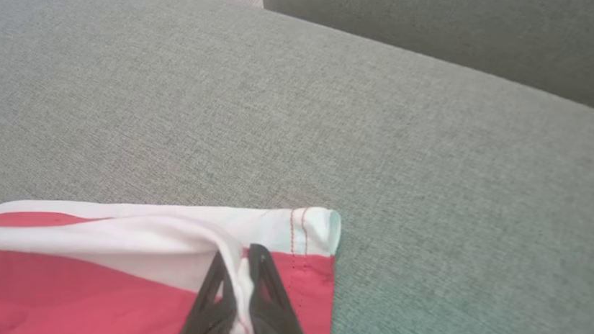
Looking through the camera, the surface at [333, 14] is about 37.6 centimetres away.
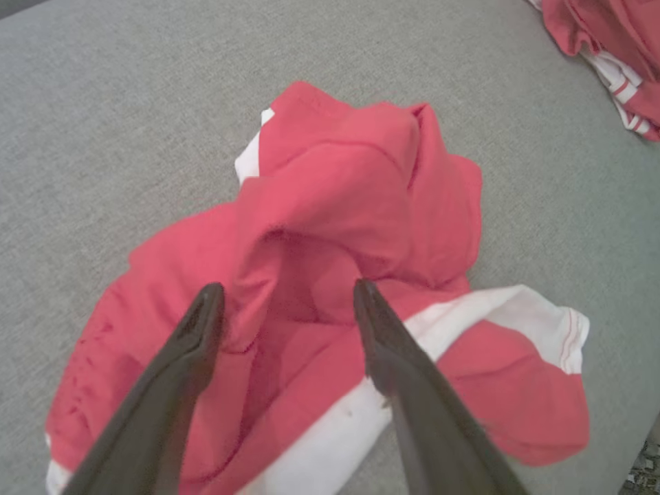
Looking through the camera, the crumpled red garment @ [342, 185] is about 8.9 centimetres away.
